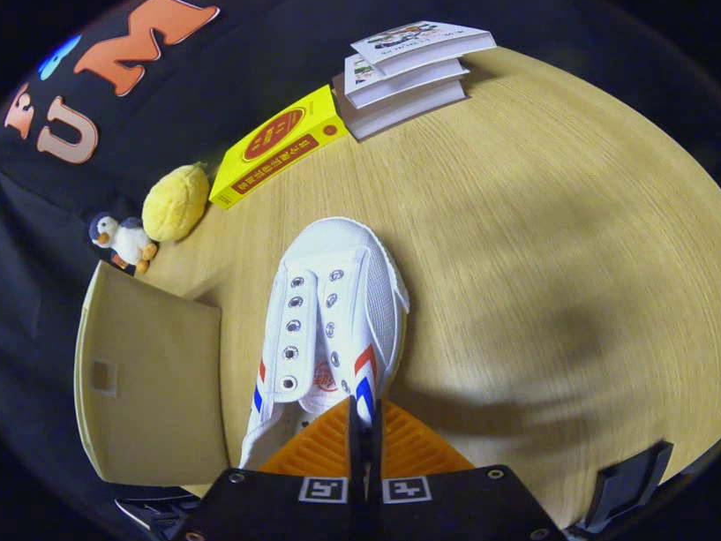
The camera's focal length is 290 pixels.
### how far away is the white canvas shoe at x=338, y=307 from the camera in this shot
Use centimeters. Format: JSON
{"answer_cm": 16.3}

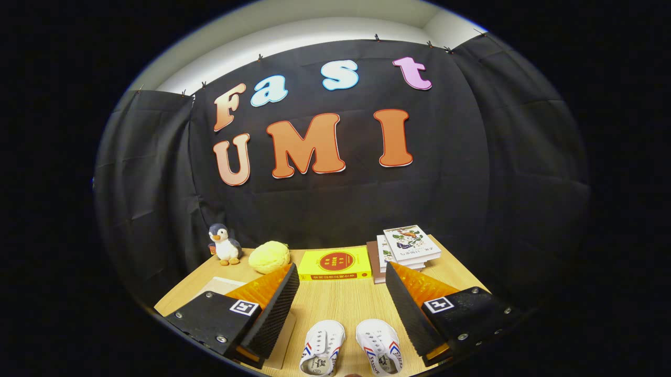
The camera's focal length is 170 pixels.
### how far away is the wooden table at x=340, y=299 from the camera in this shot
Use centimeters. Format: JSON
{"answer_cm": 43.3}

